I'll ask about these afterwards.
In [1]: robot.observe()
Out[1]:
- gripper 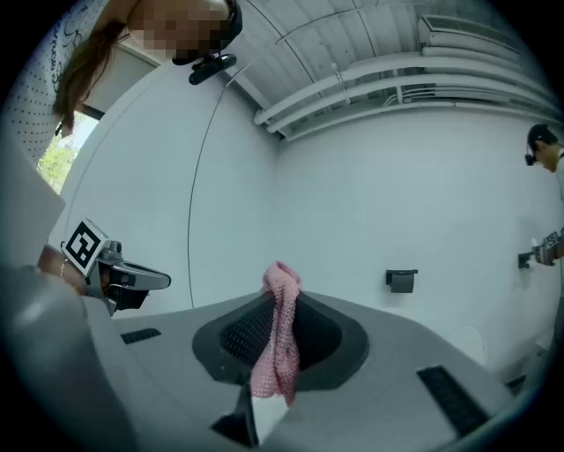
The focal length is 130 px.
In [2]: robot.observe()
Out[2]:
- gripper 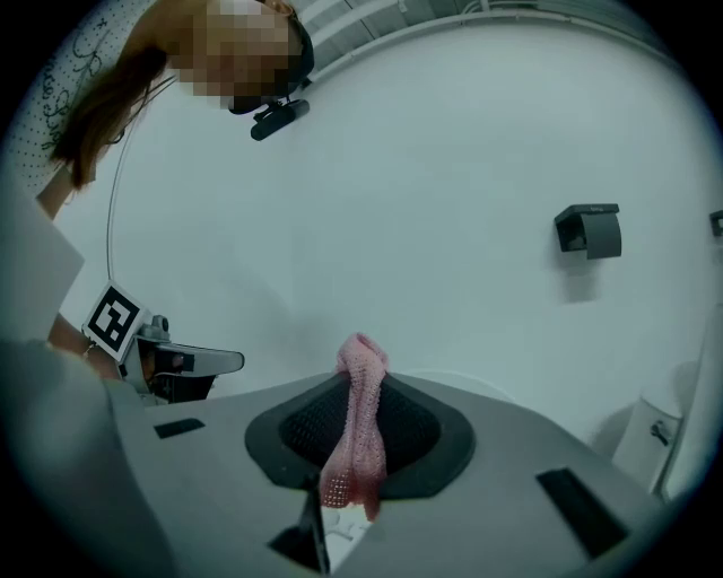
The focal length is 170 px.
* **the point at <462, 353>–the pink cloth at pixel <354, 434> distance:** 48.9 cm
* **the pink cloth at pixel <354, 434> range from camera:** 8.8 cm
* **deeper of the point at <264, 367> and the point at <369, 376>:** The point at <264, 367>
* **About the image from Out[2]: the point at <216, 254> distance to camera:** 51.3 cm
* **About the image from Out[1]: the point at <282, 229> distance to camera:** 127.7 cm
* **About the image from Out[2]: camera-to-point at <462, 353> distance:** 45.2 cm
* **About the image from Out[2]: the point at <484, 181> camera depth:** 39.8 cm
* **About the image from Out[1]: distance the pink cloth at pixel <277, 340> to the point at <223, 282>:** 101.5 cm
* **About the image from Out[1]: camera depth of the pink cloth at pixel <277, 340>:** 8.6 cm
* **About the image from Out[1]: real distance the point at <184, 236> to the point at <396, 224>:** 136.9 cm
